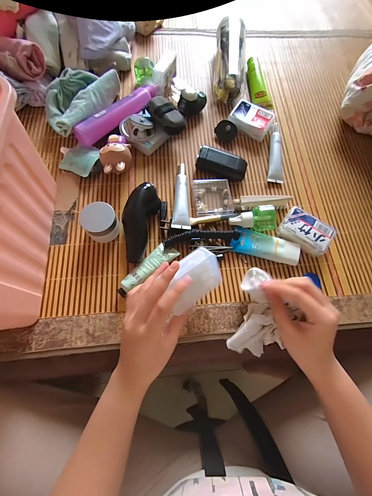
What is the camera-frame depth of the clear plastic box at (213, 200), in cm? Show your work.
Edges: (193, 198), (232, 198)
Real size across the line of sight ≈ 7.2 cm
Size in pixels = 232 − 193 = 39 px
Focal length ≈ 220 px
Distance = focal length × real size ÷ size in pixels = 220 × 7.2 ÷ 39 = 40.6 cm
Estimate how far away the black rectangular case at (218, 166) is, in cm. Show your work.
Edges: (197, 156), (245, 173)
Real size across the line of sight ≈ 10.1 cm
Size in pixels = √((245 − 197)² + (173 − 156)²) = 51 px
Distance = focal length × real size ÷ size in pixels = 220 × 10.1 ÷ 51 = 43.6 cm
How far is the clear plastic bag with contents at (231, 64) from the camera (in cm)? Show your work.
Edges: (233, 16), (227, 103)
Real size across the line of sight ≈ 20.2 cm
Size in pixels = √((233 − 227)² + (103 − 16)²) = 87 px
Distance = focal length × real size ÷ size in pixels = 220 × 20.2 ÷ 87 = 51.1 cm
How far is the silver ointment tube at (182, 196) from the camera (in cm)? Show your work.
Edges: (182, 162), (182, 229)
Real size across the line of sight ≈ 12.0 cm
Size in pixels = 229 − 162 = 67 px
Distance = focal length × real size ÷ size in pixels = 220 × 12.0 ÷ 67 = 39.4 cm
